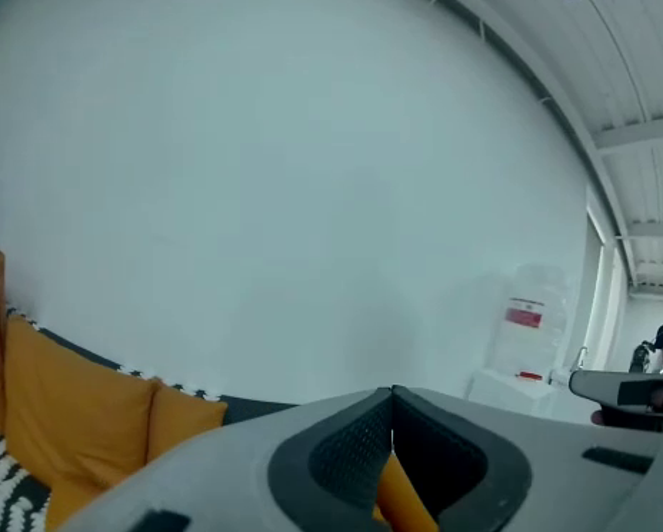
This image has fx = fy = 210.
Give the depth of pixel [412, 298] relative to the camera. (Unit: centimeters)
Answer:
67.5 cm
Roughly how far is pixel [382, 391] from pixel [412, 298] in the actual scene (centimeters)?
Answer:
62.9 cm
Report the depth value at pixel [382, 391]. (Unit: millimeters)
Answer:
97 mm
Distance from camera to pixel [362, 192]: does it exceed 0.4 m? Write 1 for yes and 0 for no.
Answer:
1
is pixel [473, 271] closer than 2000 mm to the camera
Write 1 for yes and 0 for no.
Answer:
1
